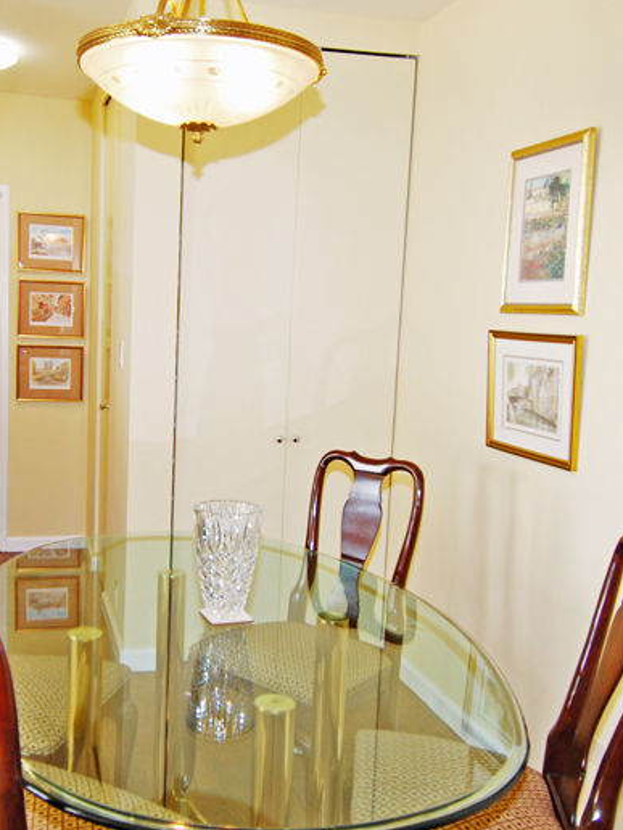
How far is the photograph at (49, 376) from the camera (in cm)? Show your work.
Opposite edges: (16, 373), (82, 373)
True span ≈ 37.6 cm
Span in pixels = 82 - 16 = 66 px
Focal length ≈ 860 px
Distance from the camera = focal length · true span / span in pixels = 860 · 37.6 / 66 = 489.9 cm
